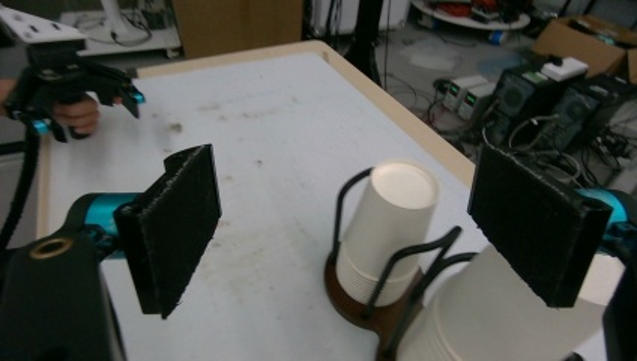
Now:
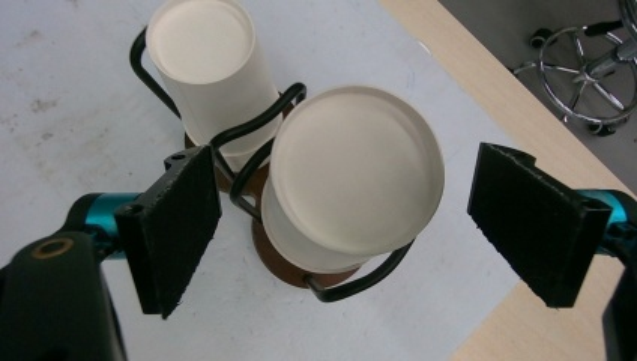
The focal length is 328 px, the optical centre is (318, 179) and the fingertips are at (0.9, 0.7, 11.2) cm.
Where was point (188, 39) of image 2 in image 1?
[396, 180]
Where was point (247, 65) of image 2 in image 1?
[429, 208]
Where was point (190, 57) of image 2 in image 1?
[397, 190]
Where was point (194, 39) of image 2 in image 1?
[399, 181]
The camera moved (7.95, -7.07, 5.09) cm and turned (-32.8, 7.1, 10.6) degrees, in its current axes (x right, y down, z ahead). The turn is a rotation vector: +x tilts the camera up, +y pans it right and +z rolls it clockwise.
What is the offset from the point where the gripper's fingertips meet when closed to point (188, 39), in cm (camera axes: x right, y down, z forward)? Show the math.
Same point in image 1: (396, 180)
Lens distortion: small
With the camera's turn undone = (396, 180) rotated by (32.8, -7.1, -10.6) degrees = (343, -42)
Disparity in x = 343 - 188 = 155 px
Pixels from centre = 343 - 318 = 25 px
Depth = (focal length * move right - pixels from centre * move ahead) / disparity = (328 * 7.95 - 25 * 5.09) / 155 = (2607.6 - 127.25) / 155 = 2480.35 / 155 = 16.0 cm
Right of the camera = (x - centre x) * depth / focal length = (188 - 318) * 16.0 / 328 = -6.3 cm
Down from the camera = (y - centre y) * depth / focal length = (39 - 179) * 16.0 / 328 = -6.8 cm
From the fingertips = (right, down, depth) - fingertips = (-6.3, -6.8, 16.0) - (0.9, 0.7, 11.2) = (-7.2, -7.5, 4.8) cm
If I closed now, would that point be between the fingertips? no
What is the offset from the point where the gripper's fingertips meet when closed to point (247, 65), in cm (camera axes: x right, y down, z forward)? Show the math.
Same point in image 1: (429, 208)
Lens distortion: small
With the camera's turn undone = (429, 208) rotated by (32.8, -7.1, -10.6) degrees = (381, -11)
Disparity in x = 381 - 247 = 134 px
Pixels from centre = 381 - 318 = 63 px
Depth = (focal length * move right - pixels from centre * move ahead) / disparity = (328 * 7.95 - 63 * 5.09) / 134 = (2607.6 - 320.67) / 134 = 2286.93 / 134 = 17.1 cm
Right of the camera = (x - centre x) * depth / focal length = (247 - 318) * 17.1 / 328 = -3.7 cm
Down from the camera = (y - centre y) * depth / focal length = (65 - 179) * 17.1 / 328 = -5.9 cm
From the fingertips = (right, down, depth) - fingertips = (-3.7, -5.9, 17.1) - (0.9, 0.7, 11.2) = (-4.6, -6.6, 5.9) cm
If I closed now, would that point be between the fingertips? no
